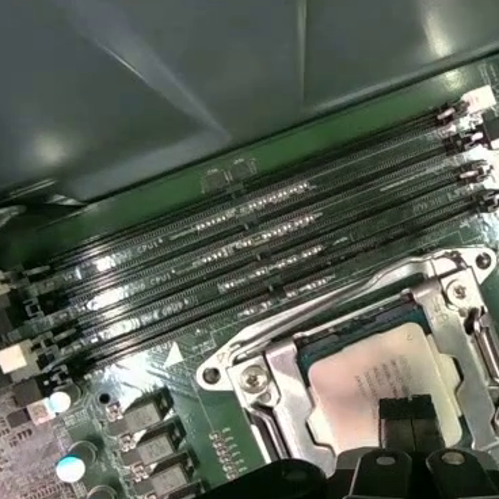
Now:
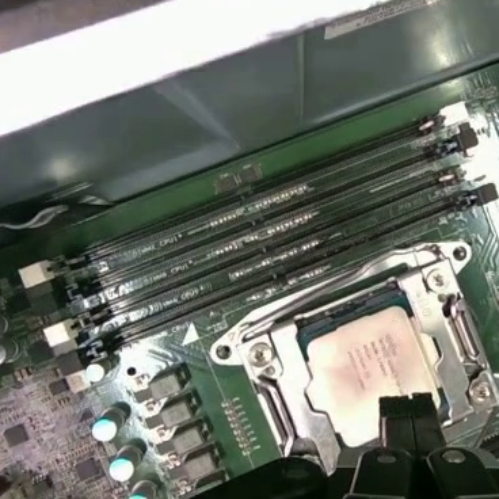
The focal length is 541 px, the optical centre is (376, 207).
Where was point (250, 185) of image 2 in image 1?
[242, 182]
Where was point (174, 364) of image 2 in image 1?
[153, 390]
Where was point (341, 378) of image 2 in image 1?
[347, 406]
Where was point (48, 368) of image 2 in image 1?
[6, 395]
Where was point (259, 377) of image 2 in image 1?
[253, 405]
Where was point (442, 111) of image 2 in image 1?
[465, 97]
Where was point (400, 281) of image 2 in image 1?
[416, 293]
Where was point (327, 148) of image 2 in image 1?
[331, 140]
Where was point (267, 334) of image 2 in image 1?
[262, 355]
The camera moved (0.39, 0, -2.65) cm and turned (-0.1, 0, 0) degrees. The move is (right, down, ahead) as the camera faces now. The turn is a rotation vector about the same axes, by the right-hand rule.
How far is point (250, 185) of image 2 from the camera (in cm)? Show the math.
In image 1: (242, 182)
Lens distortion: small
Without the rotation = (242, 182) rotated by (0.1, 0, 0) degrees = (242, 181)
Parallax in x = 242 - 250 = -8 px, too small to triangulate
Depth: about 19.4 cm
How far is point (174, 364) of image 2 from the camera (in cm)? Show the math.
In image 1: (153, 390)
Lens distortion: small
Without the rotation = (153, 390) rotated by (0.1, 0, 0) degrees = (153, 389)
Parallax in y = 389 - 364 = 25 px
Pixels from centre = 389 - 207 = 182 px
Depth = (focal length * move down - pixels from centre * move ahead) / parallax = (541 * 0 - 182 * (-2.65)) / 25 = (0 - (-482.3)) / 25 = 482.3 / 25 = 19.3 cm
